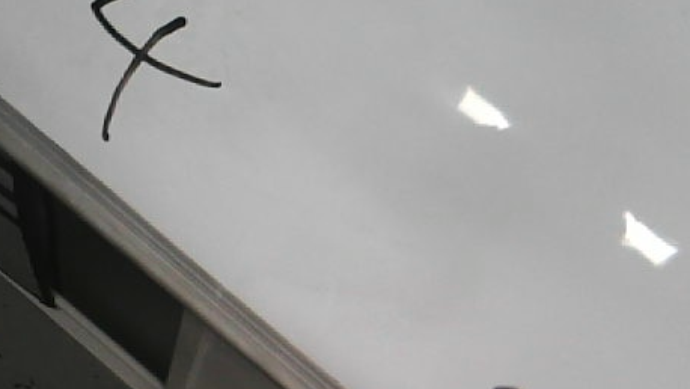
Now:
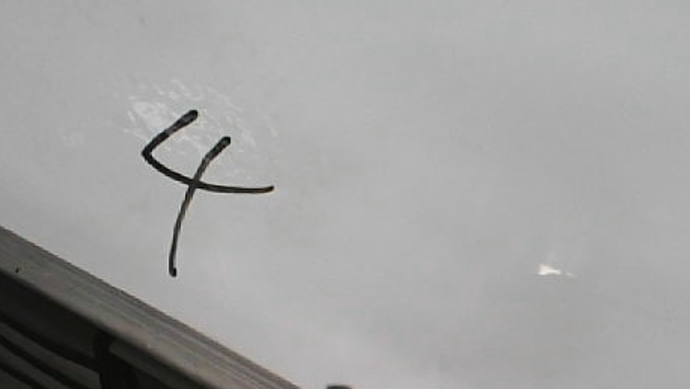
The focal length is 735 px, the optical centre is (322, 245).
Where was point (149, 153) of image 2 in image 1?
[100, 7]
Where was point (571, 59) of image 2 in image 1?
[531, 55]
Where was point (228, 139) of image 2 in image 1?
[183, 20]
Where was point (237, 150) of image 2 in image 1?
[191, 34]
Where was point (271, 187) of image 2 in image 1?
[218, 84]
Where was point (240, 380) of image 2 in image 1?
[156, 254]
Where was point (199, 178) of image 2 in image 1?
[147, 51]
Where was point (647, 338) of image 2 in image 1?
[516, 314]
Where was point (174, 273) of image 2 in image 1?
[106, 138]
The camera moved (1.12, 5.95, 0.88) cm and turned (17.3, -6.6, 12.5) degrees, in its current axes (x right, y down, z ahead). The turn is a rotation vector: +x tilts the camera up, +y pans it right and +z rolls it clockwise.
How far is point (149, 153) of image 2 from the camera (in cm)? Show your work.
Match in image 1: (100, 7)
Lens distortion: small
Corrected for the turn = (100, 7) rotated by (-17.3, 6.6, -12.5) degrees = (177, 279)
Parallax in y = 279 - 153 = 126 px
Pixels from centre = 279 - 245 = 34 px
Depth = (focal length * move down - pixels from centre * move ahead) / parallax = (735 * 5.95 - 34 * 0.88) / 126 = (4373.25 - 29.92) / 126 = 4343.33 / 126 = 34.5 cm
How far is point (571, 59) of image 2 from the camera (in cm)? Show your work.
Match in image 1: (531, 55)
Lens distortion: small
Corrected for the turn = (531, 55) rotated by (-17.3, 6.6, -12.5) degrees = (593, 227)
Parallax in y = 227 - 59 = 168 px
Pixels from centre = 227 - 245 = -18 px
Depth = (focal length * move down - pixels from centre * move ahead) / parallax = (735 * 5.95 - (-18) * 0.88) / 168 = (4373.25 - (-15.84)) / 168 = 4389.09 / 168 = 26.1 cm
